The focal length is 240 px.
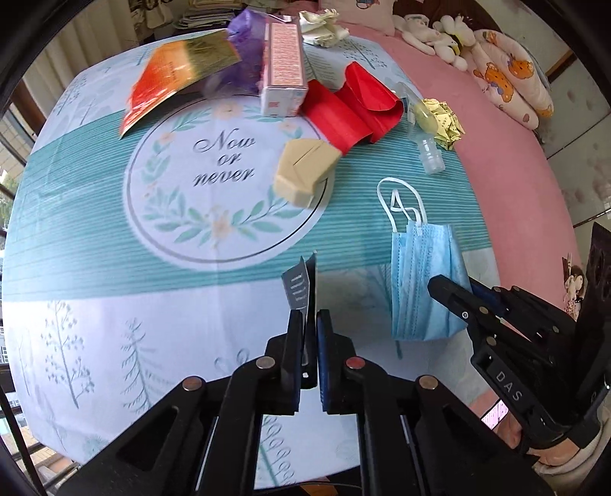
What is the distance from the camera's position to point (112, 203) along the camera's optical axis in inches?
5.47

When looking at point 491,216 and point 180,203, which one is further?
point 491,216

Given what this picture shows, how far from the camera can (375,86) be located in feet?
0.576

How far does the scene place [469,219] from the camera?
0.211 m

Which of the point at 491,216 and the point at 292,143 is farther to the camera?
the point at 491,216

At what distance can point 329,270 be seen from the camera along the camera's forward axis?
163 millimetres

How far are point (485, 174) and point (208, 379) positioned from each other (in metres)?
0.711

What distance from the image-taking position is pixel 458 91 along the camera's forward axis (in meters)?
0.588

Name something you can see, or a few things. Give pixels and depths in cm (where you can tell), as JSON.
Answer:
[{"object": "printed cloth", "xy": [96, 237]}, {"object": "pink carton", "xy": [285, 67], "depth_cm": 14.3}, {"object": "purple bag", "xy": [244, 50]}, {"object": "beige box", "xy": [304, 172], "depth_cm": 15.2}, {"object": "orange-gold packet", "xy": [172, 76], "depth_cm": 14.1}, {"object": "black card", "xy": [302, 286]}]

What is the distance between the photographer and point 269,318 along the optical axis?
0.147 meters

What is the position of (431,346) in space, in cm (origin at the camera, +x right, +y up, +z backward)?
(10.6, -7.5, -16.6)

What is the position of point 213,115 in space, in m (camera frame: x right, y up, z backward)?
(-0.083, 0.129, -0.175)

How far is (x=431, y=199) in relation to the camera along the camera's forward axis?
0.203 m

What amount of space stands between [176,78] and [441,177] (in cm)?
28.4

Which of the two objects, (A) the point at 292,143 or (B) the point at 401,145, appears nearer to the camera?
(A) the point at 292,143

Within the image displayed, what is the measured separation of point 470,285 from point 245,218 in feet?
0.519

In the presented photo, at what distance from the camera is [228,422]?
0.049 metres

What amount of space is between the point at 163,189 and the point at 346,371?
0.560 ft
